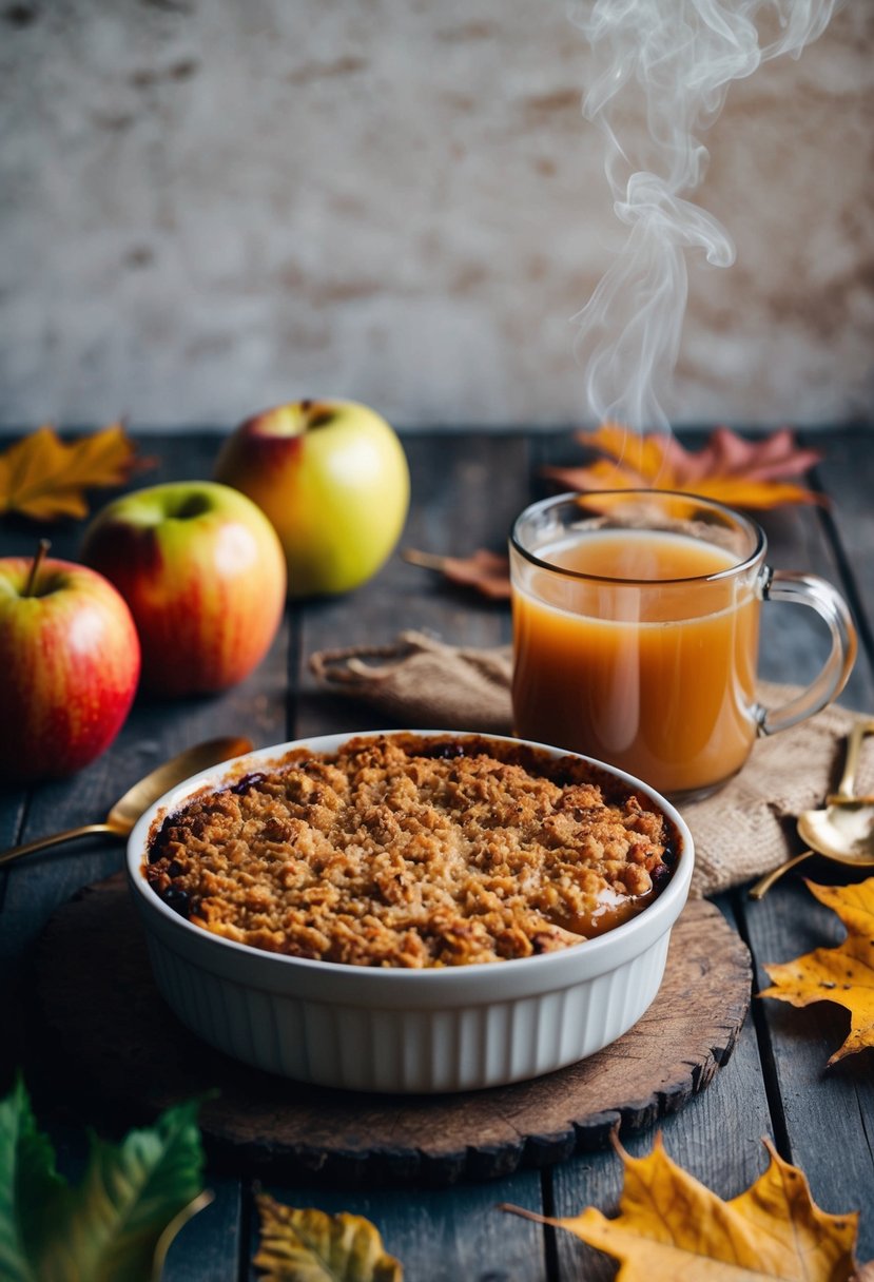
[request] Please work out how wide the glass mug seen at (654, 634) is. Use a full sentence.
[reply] A gripper closing on the glass mug seen at (654, 634) needs an opening of about 11.5 cm.
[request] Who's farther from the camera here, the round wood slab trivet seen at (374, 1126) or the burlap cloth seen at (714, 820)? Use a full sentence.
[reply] Measured from the camera, the farther of the round wood slab trivet seen at (374, 1126) and the burlap cloth seen at (714, 820) is the burlap cloth.
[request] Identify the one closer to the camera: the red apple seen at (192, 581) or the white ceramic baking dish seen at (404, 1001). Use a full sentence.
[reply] Between the white ceramic baking dish seen at (404, 1001) and the red apple seen at (192, 581), the nearer to the camera turns out to be the white ceramic baking dish.
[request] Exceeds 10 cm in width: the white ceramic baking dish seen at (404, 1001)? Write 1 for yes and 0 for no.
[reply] 1
